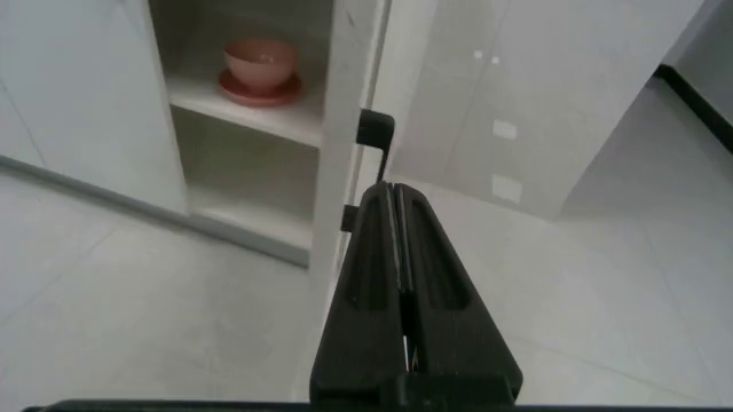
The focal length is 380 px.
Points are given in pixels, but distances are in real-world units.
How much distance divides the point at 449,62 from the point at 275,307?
822mm

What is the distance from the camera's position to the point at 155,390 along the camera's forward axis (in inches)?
27.45

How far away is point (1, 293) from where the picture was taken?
79.4 centimetres

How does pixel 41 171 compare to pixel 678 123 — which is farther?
pixel 678 123

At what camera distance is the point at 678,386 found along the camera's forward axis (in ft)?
2.994

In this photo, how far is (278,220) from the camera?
90.7 cm

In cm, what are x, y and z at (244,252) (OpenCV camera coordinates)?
(-31.7, 12.0, 97.9)

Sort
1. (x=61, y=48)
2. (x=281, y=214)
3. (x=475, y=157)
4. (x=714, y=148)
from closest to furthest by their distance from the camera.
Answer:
1. (x=61, y=48)
2. (x=281, y=214)
3. (x=475, y=157)
4. (x=714, y=148)

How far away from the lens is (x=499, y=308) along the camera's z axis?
997 mm

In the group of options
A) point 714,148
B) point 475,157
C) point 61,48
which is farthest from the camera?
point 714,148

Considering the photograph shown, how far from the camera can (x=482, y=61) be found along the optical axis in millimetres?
1043

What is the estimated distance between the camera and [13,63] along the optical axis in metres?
0.720

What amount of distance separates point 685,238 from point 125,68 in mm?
1845

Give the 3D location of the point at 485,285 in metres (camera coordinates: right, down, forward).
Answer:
(0.339, 0.223, 1.046)

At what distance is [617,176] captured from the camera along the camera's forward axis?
165.2cm

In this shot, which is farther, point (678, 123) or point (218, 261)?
point (678, 123)

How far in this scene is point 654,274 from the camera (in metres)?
1.213

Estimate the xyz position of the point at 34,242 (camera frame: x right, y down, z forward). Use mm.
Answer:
(-809, 86, 900)

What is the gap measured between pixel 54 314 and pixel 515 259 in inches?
46.81

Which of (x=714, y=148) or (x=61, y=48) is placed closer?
(x=61, y=48)

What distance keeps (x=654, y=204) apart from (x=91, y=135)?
196.5cm

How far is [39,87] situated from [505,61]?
1103 mm

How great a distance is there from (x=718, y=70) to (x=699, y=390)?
81.38 inches
